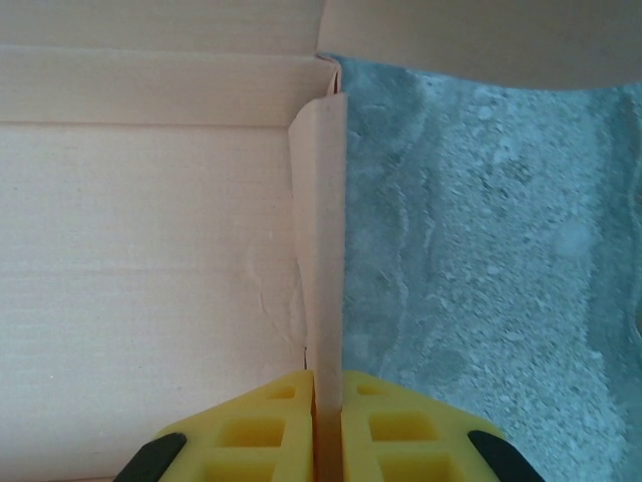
Work out how far the point at <531, 280> is from the camera's viewpoint. Report lengths in centimetres. No need to be exact.
Answer:
12 centimetres from the camera.
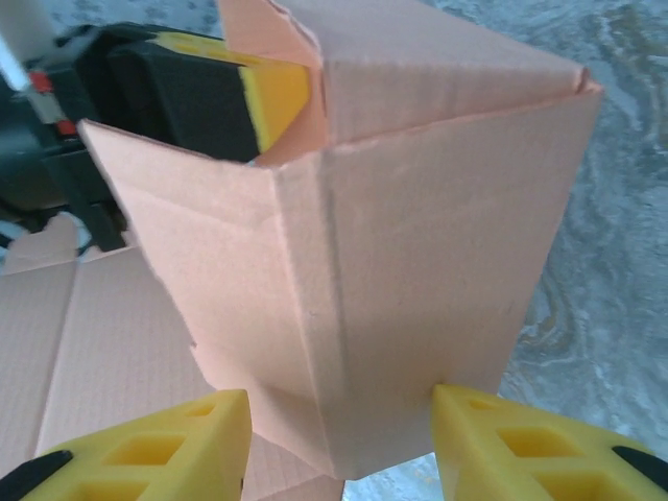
Work out how far the point at <617, 424> is from the camera's viewpoint. Report lengths in centimetres. No need to be exact.
Answer:
22 centimetres from the camera.
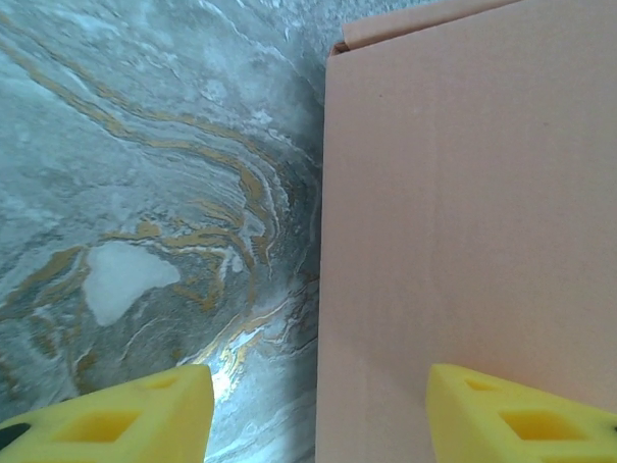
Work out how far the point at <411, 209> is from the camera's viewpoint. Report lengths in centimetres. No need to be exact.
Answer:
9 centimetres from the camera.
